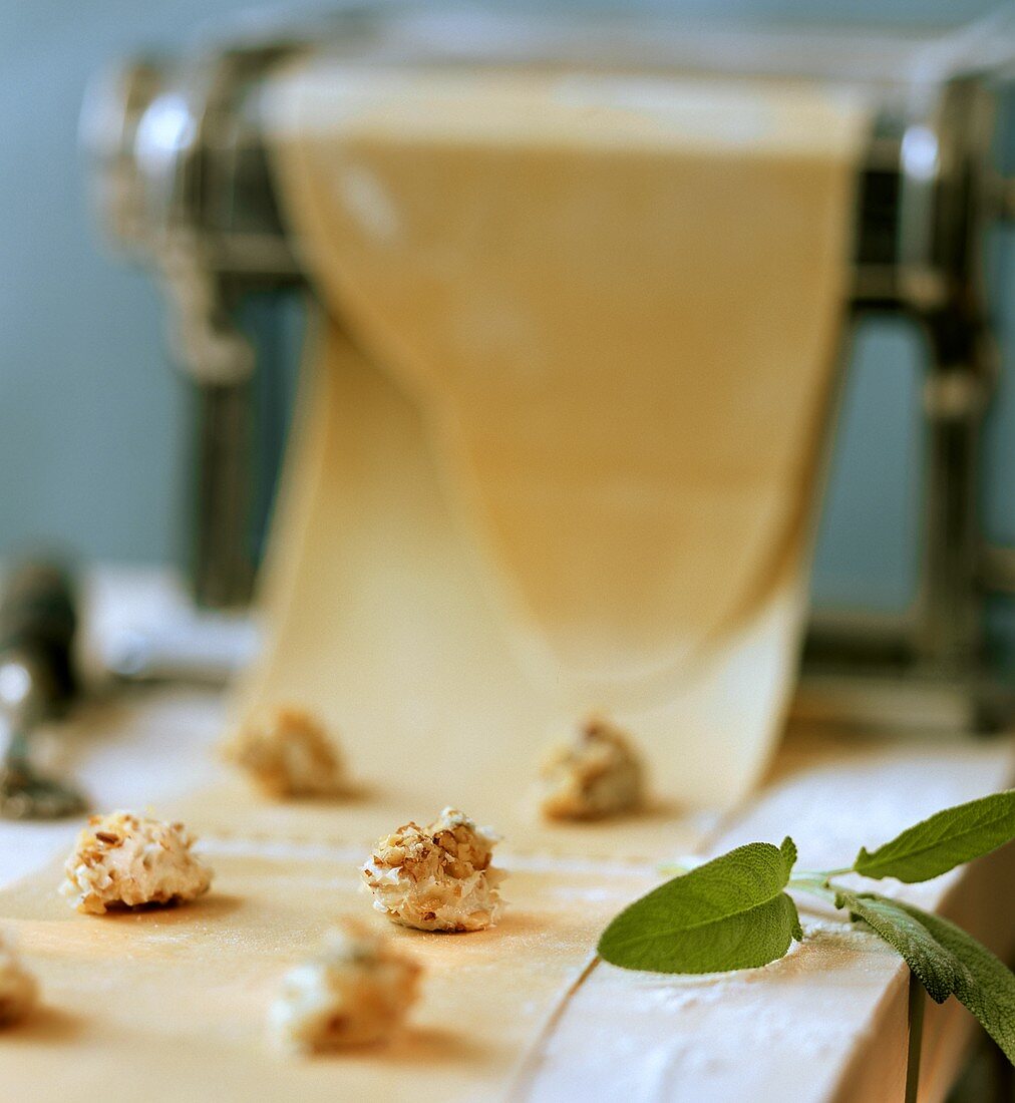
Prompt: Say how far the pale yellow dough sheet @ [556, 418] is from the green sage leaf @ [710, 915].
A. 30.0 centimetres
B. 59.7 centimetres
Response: A

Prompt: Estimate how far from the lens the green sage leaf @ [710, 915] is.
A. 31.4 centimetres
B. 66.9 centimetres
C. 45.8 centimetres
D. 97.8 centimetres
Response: C

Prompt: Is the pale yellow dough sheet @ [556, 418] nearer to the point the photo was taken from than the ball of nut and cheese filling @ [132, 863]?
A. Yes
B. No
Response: B

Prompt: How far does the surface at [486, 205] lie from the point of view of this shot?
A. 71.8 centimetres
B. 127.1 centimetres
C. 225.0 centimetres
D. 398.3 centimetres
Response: A

